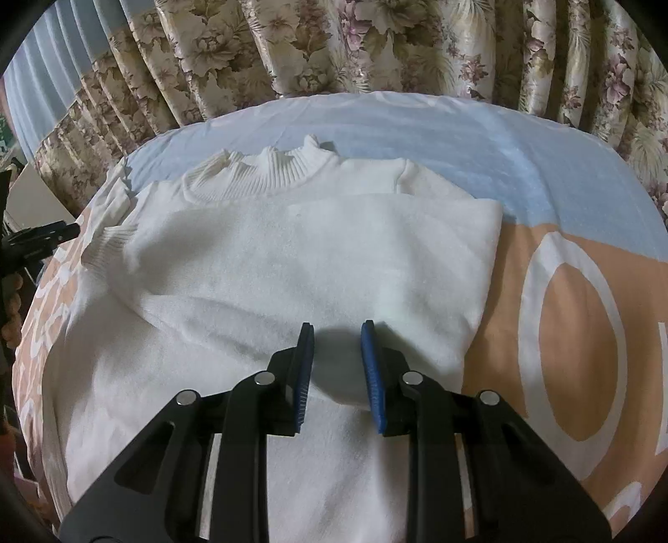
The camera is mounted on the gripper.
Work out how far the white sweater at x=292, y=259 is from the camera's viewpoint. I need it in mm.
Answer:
160 mm
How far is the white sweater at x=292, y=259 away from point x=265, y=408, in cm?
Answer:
10.4 cm
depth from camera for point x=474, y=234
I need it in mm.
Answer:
132 mm
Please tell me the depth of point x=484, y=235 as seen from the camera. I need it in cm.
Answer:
13.1 cm
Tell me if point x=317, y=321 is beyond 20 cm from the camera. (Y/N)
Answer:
N
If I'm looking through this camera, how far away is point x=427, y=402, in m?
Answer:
0.065 m
